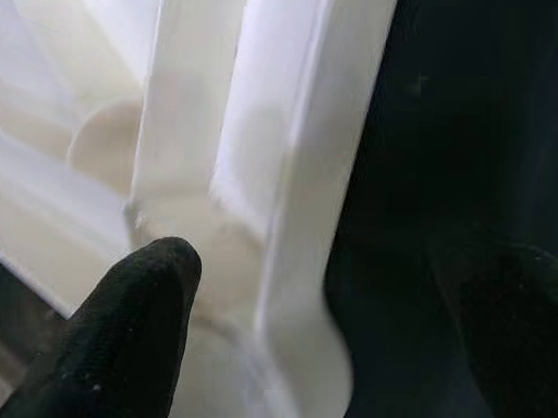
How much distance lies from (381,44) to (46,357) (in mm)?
109

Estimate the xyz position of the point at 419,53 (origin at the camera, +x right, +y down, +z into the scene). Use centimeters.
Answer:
(3.9, -4.3, 12.2)

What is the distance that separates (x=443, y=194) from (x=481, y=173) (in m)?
0.01

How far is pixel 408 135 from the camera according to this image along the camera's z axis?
0.417 feet

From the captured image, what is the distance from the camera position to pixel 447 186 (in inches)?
4.92

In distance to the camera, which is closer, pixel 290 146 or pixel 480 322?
pixel 480 322

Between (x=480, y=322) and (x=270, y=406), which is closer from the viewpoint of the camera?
(x=480, y=322)

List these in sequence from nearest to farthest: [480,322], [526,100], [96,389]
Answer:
[96,389] → [480,322] → [526,100]

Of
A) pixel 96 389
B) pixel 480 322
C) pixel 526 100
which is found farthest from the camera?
pixel 526 100

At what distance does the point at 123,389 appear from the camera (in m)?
0.06

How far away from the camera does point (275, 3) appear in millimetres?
130

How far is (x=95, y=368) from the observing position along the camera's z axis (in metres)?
0.06

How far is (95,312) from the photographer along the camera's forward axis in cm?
6.9

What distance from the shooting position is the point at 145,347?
2.81 inches

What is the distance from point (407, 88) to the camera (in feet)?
0.41

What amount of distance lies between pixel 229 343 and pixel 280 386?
1.8cm

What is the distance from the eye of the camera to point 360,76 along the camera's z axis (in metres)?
0.12

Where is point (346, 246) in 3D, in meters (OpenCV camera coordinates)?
(0.021, 0.011, 0.137)

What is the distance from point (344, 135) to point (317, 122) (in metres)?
0.01

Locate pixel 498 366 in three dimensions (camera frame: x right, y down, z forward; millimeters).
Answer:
(38, 27, 77)

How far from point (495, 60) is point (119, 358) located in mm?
113

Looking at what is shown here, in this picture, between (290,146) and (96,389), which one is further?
(290,146)
